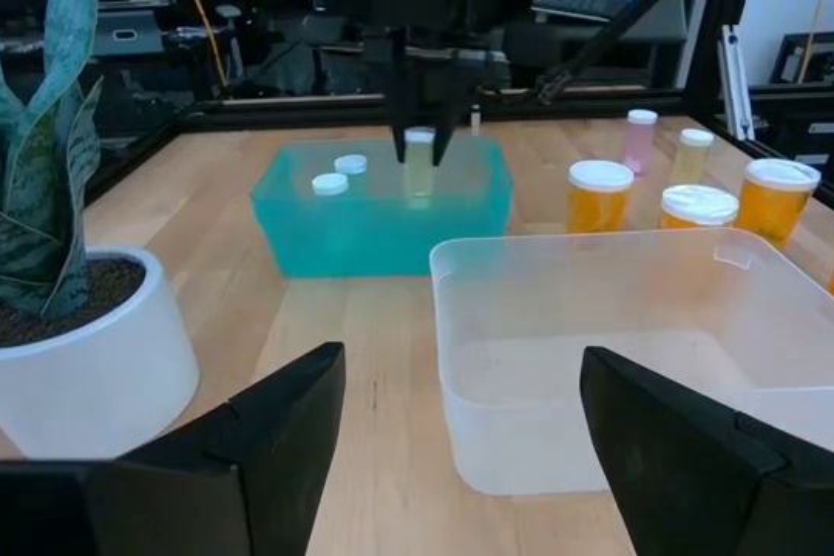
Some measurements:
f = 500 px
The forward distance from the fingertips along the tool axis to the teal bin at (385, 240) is 10.4 inches.
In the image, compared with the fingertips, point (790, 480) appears lower.
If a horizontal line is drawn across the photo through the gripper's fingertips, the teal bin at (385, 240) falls above it.
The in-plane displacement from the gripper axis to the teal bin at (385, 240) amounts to 1.5 inches to the left and 1.6 inches down.
